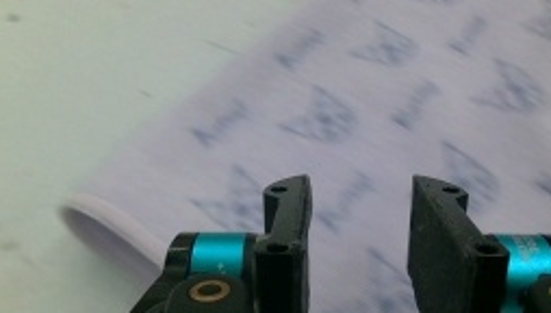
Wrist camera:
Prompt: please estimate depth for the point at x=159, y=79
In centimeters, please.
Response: 22.7 cm

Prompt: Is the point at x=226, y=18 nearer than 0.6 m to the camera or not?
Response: yep

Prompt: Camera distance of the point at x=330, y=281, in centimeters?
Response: 15.7 cm

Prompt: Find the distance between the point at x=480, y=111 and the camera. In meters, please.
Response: 0.198 m

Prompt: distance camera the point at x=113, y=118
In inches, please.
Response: 8.4 in

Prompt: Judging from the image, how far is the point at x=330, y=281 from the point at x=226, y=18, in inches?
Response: 6.1 in

